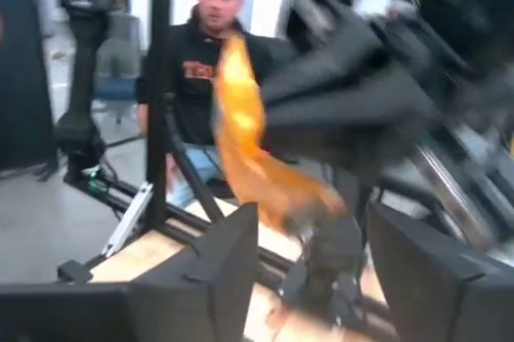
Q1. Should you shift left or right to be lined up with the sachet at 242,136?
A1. left

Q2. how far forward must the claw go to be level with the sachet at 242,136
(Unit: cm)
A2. 0.9

